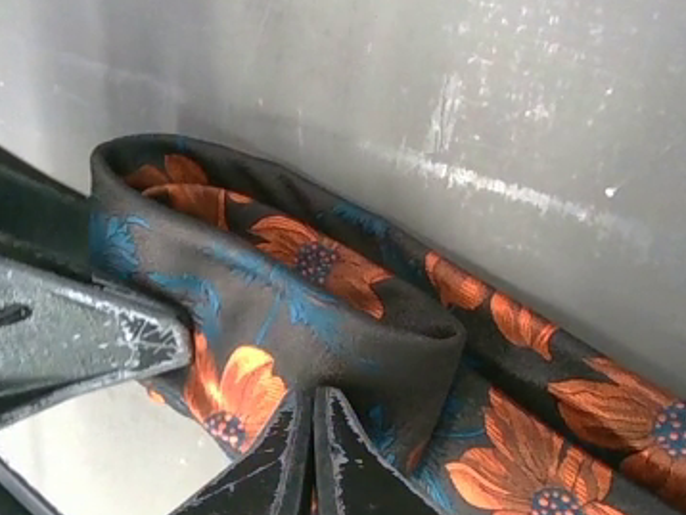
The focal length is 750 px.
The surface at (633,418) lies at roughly 12.2 centimeters from the camera.
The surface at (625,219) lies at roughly 12.3 centimeters from the camera.
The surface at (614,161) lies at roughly 12.3 centimeters from the camera.
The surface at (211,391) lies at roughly 15.3 centimeters from the camera.
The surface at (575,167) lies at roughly 12.7 centimeters from the camera.
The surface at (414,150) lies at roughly 14.8 centimeters from the camera.
